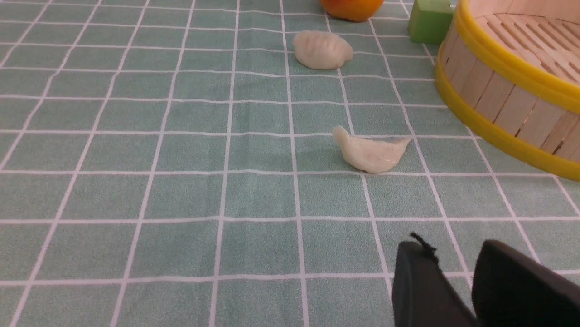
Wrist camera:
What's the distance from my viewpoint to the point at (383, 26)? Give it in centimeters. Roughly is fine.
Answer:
Estimated at 45 cm.
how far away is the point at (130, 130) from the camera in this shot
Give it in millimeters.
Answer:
304 mm or so.
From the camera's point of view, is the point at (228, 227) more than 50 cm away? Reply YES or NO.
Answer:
NO.
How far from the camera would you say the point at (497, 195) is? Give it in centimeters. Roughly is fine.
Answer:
Around 29 cm.
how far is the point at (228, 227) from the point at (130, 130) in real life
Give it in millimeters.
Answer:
Estimated: 116 mm.
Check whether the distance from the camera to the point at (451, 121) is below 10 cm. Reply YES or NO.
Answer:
NO.
